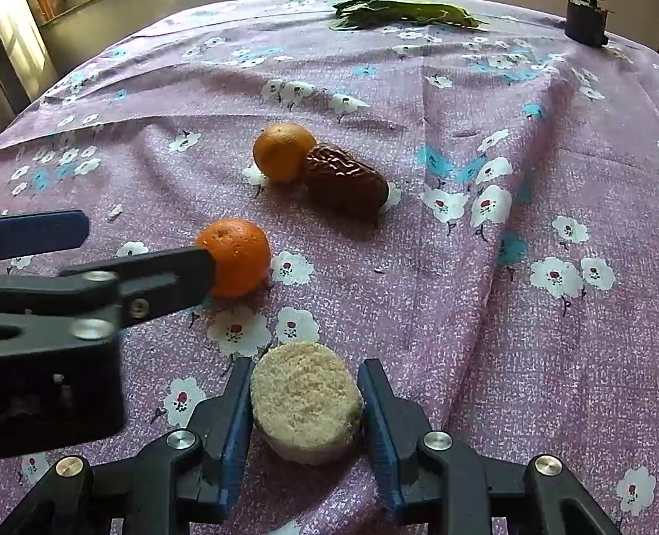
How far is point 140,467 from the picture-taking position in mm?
62

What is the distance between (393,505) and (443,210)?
0.14 metres

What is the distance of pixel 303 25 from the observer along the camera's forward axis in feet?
1.31

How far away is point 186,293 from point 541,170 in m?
0.19

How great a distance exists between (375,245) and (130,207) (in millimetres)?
151

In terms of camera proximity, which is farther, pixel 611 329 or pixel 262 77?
pixel 262 77

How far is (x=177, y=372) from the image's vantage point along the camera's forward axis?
0.14 metres

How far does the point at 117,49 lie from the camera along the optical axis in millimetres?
484

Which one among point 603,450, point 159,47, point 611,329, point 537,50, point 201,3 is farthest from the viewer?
point 201,3

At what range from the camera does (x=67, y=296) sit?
0.06 m

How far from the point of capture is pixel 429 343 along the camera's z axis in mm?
118

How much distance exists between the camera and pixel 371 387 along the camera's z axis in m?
0.10

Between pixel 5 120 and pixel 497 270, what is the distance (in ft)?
7.45

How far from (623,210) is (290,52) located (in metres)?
0.33

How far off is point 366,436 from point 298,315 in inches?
2.52

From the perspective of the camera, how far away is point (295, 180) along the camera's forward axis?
19.7cm

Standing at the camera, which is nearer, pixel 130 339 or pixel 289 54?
pixel 130 339

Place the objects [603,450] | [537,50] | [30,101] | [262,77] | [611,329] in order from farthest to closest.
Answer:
[30,101]
[537,50]
[262,77]
[611,329]
[603,450]

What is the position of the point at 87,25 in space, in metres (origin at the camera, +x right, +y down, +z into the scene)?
(-1.159, -1.206, 1.270)

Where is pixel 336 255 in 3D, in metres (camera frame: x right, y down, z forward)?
(0.003, -0.005, 0.163)

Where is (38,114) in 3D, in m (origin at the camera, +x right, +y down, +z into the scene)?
(-0.400, -0.218, 0.373)

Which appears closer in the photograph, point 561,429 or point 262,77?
point 561,429

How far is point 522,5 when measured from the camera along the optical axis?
0.82 meters
